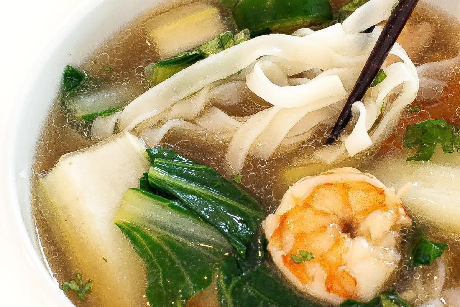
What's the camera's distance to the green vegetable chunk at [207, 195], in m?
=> 0.190m.
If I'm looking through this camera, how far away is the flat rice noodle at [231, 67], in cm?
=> 20.1cm.
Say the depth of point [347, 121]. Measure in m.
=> 0.197m.
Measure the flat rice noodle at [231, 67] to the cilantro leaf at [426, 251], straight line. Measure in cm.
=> 8.0cm.
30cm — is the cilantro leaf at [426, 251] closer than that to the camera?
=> Yep.
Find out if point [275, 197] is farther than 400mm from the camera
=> Nope.
